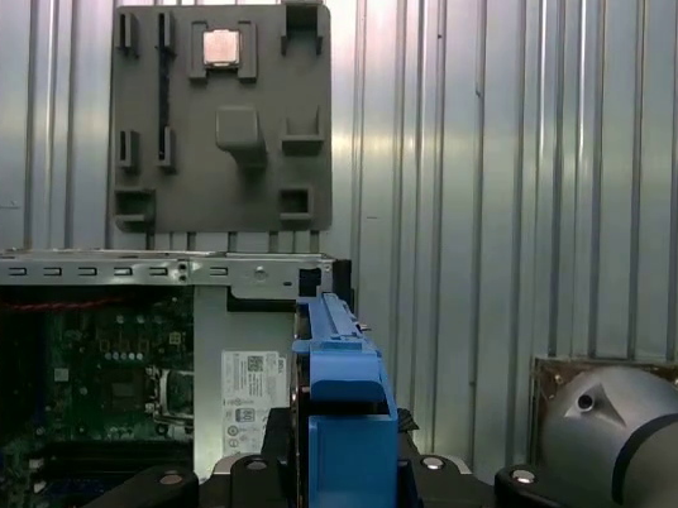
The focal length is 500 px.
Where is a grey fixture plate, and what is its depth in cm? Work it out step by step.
Location: (223, 86)
Edges: (221, 6), (221, 230)
Size in pixels = 230 − 6 = 224 px
Actual size ≈ 21.6 cm
Distance = focal length × actual size / size in pixels = 500 × 21.6 / 224 = 48.2 cm
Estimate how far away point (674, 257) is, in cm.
49.6
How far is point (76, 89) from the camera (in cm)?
48.8
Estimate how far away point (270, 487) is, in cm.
10.5
